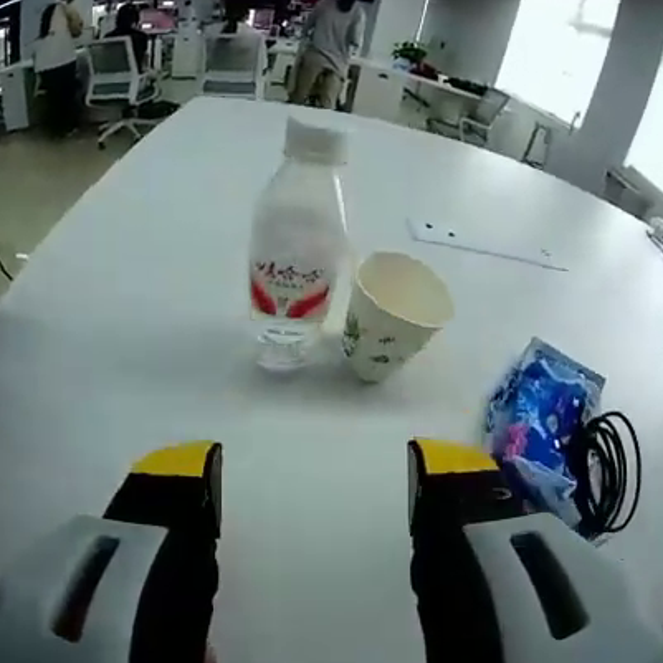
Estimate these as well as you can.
Which direction, right or left, gets the paper cup over to the blue packet? -> Right
Tell me if the paper cup is up or down from the blue packet in this photo. -> Up
